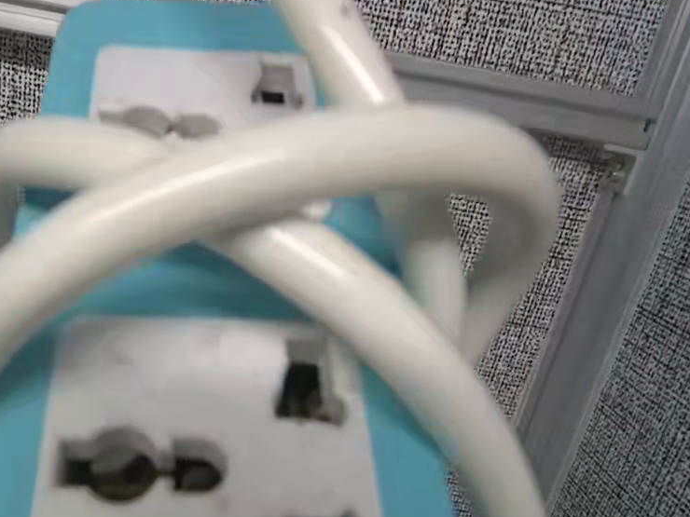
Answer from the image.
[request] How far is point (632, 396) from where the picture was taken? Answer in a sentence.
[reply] Seen from the camera, point (632, 396) lies at a depth of 51.1 cm.
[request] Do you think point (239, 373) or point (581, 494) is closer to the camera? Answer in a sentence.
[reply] Between point (239, 373) and point (581, 494), the one closer to the camera is point (239, 373).
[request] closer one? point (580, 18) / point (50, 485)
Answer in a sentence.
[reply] Comparing point (580, 18) and point (50, 485), the smaller distance from the camera belongs to point (50, 485).
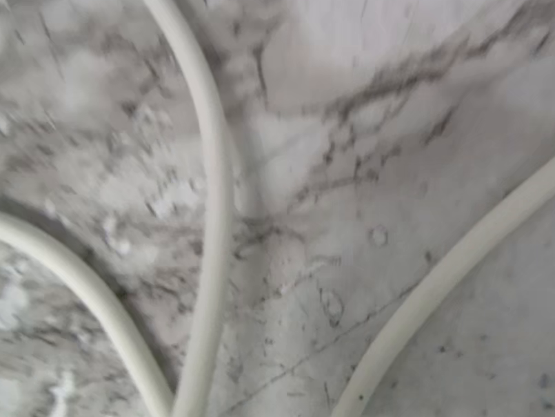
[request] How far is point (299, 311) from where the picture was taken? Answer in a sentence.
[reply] Seen from the camera, point (299, 311) lies at a depth of 13.5 cm.
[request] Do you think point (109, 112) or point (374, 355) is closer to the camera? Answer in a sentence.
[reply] Between point (109, 112) and point (374, 355), the one closer to the camera is point (374, 355).
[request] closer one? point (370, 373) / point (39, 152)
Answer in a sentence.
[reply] Comparing point (370, 373) and point (39, 152), the smaller distance from the camera belongs to point (370, 373).
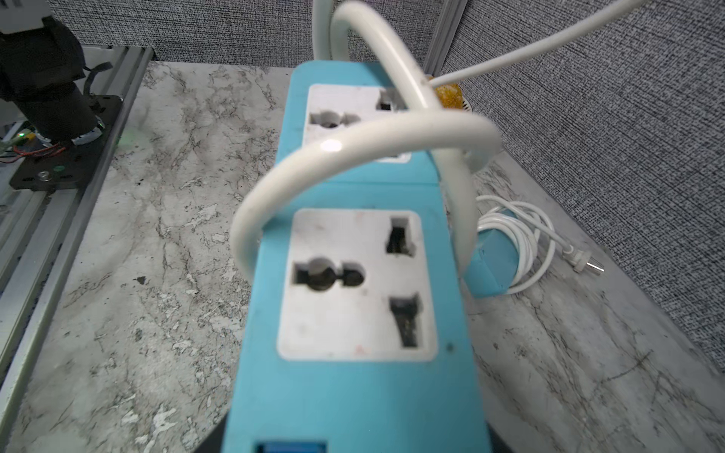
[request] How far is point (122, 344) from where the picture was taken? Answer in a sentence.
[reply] Seen from the camera, point (122, 344) lies at a depth of 23.1 cm.
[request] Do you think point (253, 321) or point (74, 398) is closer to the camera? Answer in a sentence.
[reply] Between point (253, 321) and point (74, 398), the one closer to the camera is point (253, 321).
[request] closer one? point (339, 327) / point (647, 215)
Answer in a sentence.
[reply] Comparing point (339, 327) and point (647, 215), the smaller distance from the camera belongs to point (339, 327).
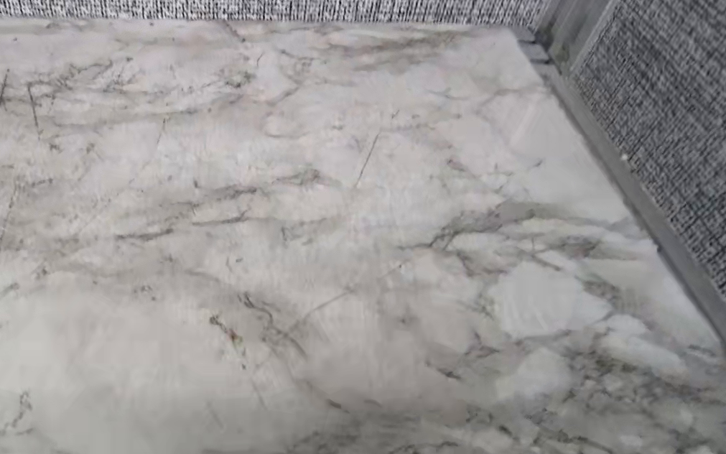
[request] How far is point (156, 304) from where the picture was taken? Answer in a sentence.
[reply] Seen from the camera, point (156, 304) lies at a depth of 21.5 cm.
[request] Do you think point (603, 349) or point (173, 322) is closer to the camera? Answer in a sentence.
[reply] Between point (603, 349) and point (173, 322), the one closer to the camera is point (173, 322).
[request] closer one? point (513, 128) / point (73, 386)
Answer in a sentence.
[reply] Comparing point (513, 128) and point (73, 386), the smaller distance from the camera belongs to point (73, 386).
